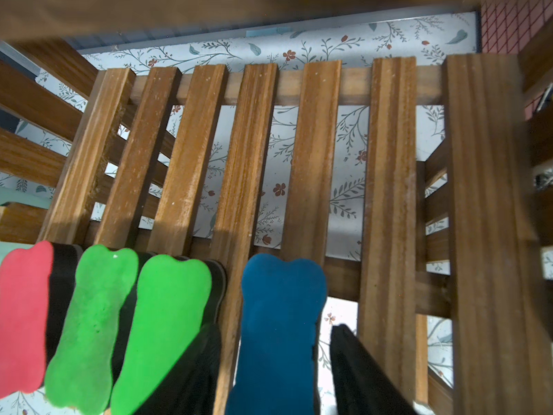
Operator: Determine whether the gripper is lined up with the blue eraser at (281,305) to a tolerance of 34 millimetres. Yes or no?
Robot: yes
